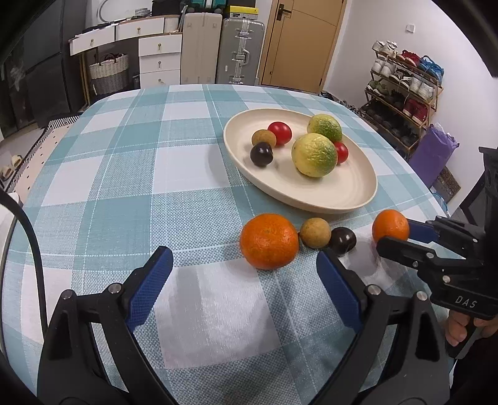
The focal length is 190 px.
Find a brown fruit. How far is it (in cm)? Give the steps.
Location: (315, 233)
Edges: (315, 217), (315, 249)
Apparent size = 249 - 217 = 32 px
Physical size ~ 2.9 cm
Depth = focal length * physical size / apparent size = 190 * 2.9 / 32 = 17.2 cm
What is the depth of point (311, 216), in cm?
20.2
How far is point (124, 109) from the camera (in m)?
0.32
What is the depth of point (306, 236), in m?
0.16
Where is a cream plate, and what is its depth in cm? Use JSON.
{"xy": [352, 193], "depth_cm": 23.2}
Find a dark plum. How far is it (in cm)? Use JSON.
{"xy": [342, 240], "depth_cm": 16.3}
